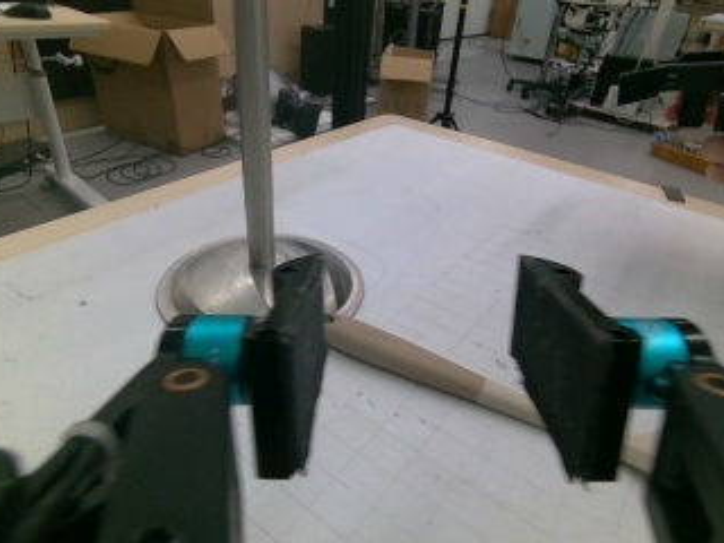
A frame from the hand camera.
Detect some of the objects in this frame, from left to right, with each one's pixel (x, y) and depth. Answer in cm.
- cardboard box: [157, 78], 203.8 cm
- metal bowl: [213, 279], 35.9 cm
- metal pole: [252, 44], 27.6 cm
- wooden stick: [369, 345], 30.1 cm
- cardboard box: [406, 73], 268.6 cm

